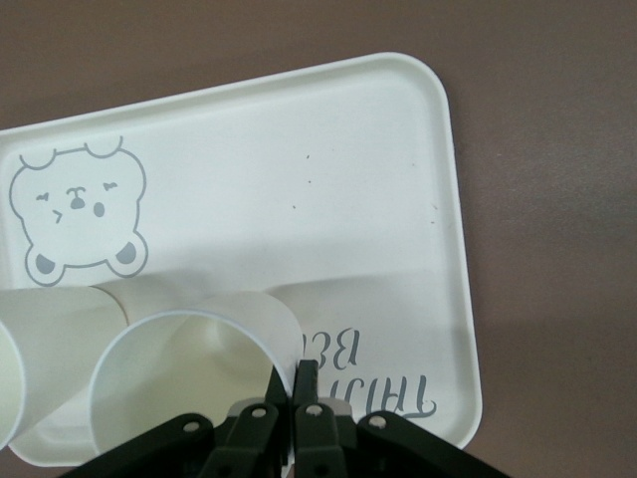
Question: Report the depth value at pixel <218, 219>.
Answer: 23.4 centimeters

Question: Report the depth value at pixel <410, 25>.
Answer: 21.2 centimeters

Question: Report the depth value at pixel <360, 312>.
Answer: 22.0 centimeters

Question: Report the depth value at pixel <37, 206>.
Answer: 25.8 centimeters

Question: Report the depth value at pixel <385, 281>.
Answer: 21.7 centimeters

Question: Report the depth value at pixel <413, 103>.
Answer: 20.7 centimeters

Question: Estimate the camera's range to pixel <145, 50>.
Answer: 24.2 centimeters

